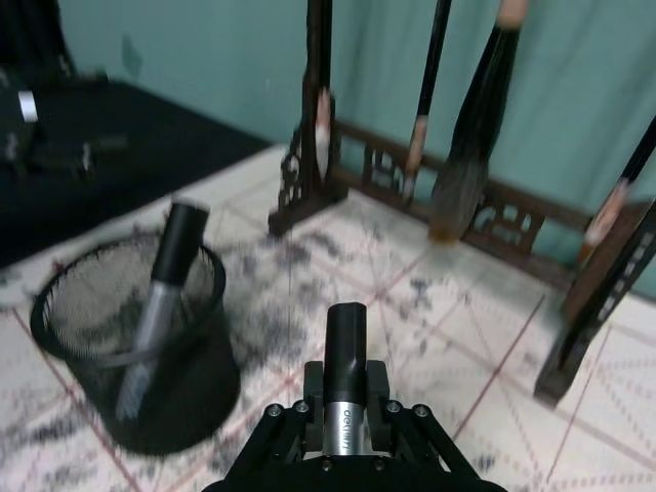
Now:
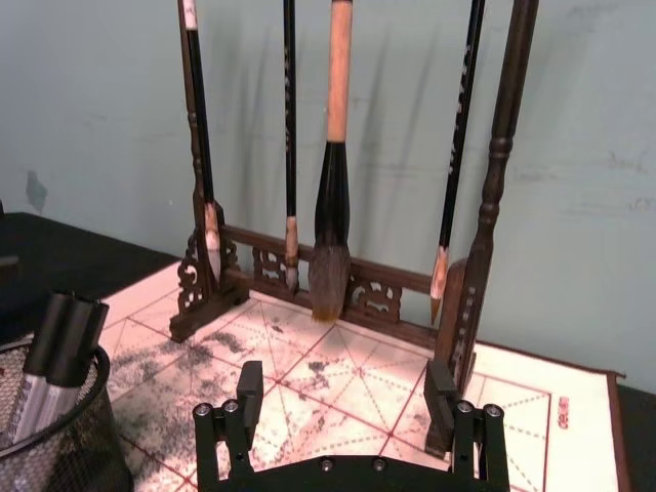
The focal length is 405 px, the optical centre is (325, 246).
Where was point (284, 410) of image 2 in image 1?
[384, 326]
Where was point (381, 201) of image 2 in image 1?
[525, 103]
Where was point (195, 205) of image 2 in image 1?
[304, 90]
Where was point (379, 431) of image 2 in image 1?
[484, 367]
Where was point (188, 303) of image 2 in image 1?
[288, 200]
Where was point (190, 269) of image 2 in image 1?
[293, 164]
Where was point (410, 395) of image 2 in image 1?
[521, 332]
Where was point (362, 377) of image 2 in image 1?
[468, 304]
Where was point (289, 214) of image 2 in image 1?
[420, 113]
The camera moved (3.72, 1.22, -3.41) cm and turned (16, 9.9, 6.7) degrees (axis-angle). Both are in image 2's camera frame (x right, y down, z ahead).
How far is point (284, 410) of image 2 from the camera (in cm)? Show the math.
In image 1: (384, 326)
Lens distortion: small
Corrected for the turn = (384, 326) rotated by (-16, -9.9, -6.7) degrees = (332, 448)
Disparity in x = 332 − 284 = 48 px
Pixels from centre = 332 − 325 = 7 px
Depth = (focal length × move right − pixels from centre × move ahead) ÷ disparity = (405 × 3.72 − 7 × (-3.41)) ÷ 48 = (1506.6 − (-23.87)) ÷ 48 = 1530.47 ÷ 48 = 31.9 cm
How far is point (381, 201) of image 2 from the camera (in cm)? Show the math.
In image 1: (525, 103)
Lens distortion: small
Corrected for the turn = (525, 103) rotated by (-16, -9.9, -6.7) degrees = (426, 211)
Disparity in x = 426 − 381 = 45 px
Pixels from centre = 426 − 325 = 101 px
Depth = (focal length × move right − pixels from centre × move ahead) ÷ disparity = (405 × 3.72 − 101 × (-3.41)) ÷ 45 = (1506.6 − (-344.41)) ÷ 45 = 1851.01 ÷ 45 = 41.1 cm
